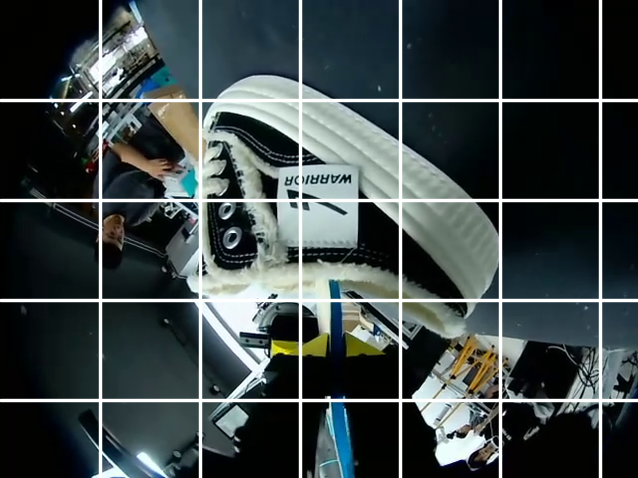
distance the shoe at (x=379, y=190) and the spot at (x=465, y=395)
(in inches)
128.7

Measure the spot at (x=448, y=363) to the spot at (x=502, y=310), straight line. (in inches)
134.0

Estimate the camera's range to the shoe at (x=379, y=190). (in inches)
3.4

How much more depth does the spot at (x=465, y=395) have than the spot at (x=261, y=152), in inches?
72.8

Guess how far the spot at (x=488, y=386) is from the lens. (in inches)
80.3

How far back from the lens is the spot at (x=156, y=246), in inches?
121.2

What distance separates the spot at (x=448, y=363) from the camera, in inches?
100.9

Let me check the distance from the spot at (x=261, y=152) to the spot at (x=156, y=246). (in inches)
180.6

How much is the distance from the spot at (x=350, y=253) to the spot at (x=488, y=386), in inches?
145.8

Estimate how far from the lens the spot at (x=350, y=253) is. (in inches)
3.5

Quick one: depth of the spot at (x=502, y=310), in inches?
4.2

